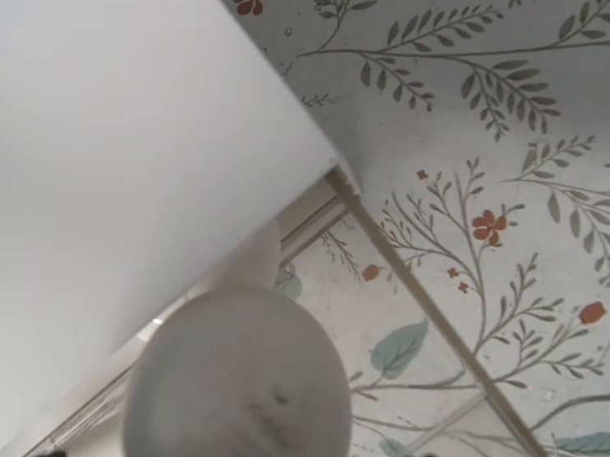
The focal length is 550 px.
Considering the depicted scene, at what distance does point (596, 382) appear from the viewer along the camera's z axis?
0.24m

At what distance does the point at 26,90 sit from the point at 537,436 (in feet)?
0.73

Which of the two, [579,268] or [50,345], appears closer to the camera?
[50,345]

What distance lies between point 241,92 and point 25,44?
0.05 metres

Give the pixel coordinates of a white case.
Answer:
(236, 420)

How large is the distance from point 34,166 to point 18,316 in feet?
0.10

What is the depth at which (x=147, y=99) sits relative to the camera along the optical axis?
0.11 meters

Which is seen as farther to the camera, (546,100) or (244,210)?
(546,100)

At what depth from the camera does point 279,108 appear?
0.348 ft

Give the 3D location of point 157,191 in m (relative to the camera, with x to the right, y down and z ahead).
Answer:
(-0.031, -0.007, 0.110)

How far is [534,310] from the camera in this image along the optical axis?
9.50 inches

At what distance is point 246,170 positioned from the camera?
10.8 cm

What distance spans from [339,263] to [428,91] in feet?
0.26

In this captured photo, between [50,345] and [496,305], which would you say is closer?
[50,345]

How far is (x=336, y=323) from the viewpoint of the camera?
0.25 metres

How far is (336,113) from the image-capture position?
25.0cm

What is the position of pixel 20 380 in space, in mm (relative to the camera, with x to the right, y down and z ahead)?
(-60, 29, 114)

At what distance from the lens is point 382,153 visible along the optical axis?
248 mm
